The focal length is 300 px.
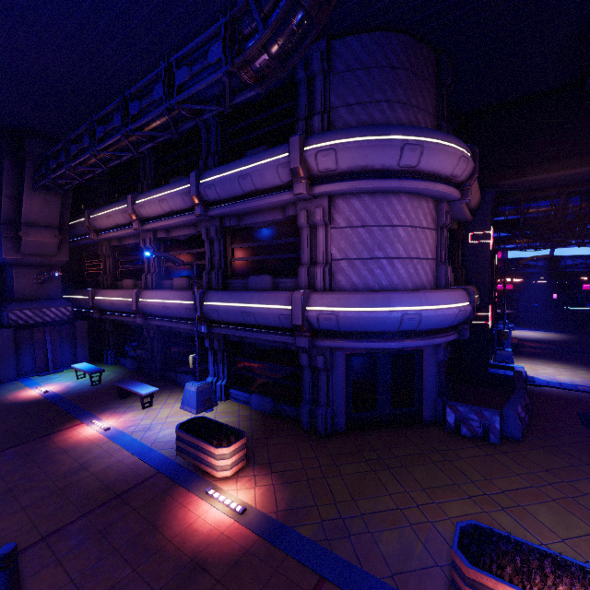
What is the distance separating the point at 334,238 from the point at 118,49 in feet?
30.7

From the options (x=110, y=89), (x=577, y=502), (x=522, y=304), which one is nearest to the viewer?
(x=577, y=502)

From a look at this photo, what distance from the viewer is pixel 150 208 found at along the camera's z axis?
1359cm

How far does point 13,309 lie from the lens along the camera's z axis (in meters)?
16.0

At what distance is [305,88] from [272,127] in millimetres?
1821

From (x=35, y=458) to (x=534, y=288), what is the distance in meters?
66.1

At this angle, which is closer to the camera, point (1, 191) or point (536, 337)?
point (1, 191)

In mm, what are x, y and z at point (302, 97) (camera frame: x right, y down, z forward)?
(253, -6389, 9531)

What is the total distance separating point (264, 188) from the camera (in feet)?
32.9

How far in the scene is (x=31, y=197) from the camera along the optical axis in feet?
50.9

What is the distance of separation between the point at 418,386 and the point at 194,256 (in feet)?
36.0

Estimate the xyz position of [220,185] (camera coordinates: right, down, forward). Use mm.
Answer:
(-2710, -3990, 10773)

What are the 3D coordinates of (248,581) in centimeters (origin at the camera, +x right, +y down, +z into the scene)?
(-79, 486, 500)

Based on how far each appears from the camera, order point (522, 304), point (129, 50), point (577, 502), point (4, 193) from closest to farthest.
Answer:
point (577, 502), point (129, 50), point (4, 193), point (522, 304)

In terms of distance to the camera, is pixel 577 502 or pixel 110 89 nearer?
pixel 577 502

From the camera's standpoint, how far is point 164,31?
29.5 ft

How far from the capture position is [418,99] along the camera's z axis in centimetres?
923

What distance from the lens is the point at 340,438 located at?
9430 mm

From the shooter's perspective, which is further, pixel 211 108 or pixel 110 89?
pixel 110 89

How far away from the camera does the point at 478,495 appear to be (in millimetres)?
6871

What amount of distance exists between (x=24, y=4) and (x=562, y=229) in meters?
23.6

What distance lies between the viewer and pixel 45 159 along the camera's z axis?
14078 mm

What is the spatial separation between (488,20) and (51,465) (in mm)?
18078
